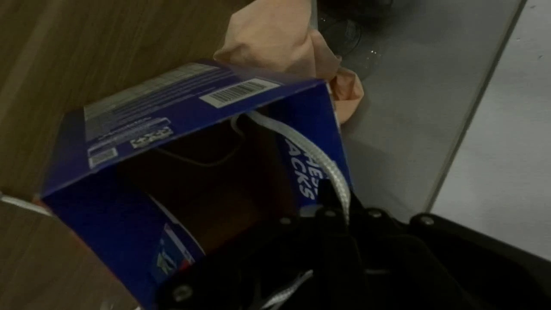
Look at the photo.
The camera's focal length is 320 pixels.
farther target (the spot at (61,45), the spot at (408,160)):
The spot at (408,160)
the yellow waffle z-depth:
No yellow waffle visible
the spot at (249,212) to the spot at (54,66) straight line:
289 millimetres
